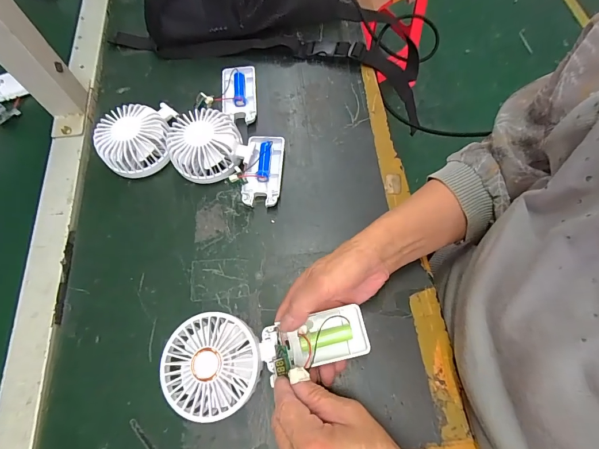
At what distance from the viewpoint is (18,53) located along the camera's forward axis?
0.353 m

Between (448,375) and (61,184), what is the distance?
0.482 m

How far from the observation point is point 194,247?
1.237 ft

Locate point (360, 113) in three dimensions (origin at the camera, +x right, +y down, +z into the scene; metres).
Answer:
(0.081, -0.147, 0.435)

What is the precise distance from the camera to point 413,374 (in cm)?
31.8

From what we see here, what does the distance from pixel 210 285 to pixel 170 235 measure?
8.1 cm

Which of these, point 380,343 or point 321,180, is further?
point 321,180

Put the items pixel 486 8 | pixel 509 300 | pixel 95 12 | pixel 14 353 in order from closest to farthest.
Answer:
pixel 509 300, pixel 14 353, pixel 95 12, pixel 486 8

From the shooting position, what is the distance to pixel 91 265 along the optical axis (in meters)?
0.372

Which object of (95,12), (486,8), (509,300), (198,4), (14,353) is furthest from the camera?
(486,8)

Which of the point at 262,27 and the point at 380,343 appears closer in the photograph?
the point at 380,343

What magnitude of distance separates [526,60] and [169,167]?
1.644 m

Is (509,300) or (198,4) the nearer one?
(509,300)

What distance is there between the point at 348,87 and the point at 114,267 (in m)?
0.374

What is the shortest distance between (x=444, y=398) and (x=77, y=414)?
0.347m

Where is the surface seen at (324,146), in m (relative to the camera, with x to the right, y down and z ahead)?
(0.032, -0.101, 0.423)

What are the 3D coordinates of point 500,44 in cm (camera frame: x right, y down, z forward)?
(87.2, -78.0, 142.7)

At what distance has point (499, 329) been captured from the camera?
10.03 inches

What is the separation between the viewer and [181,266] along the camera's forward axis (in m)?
0.369

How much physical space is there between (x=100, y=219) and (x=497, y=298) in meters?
0.422

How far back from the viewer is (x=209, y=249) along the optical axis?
0.375 metres

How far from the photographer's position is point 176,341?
30.1 centimetres

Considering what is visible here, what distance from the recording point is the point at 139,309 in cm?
35.2
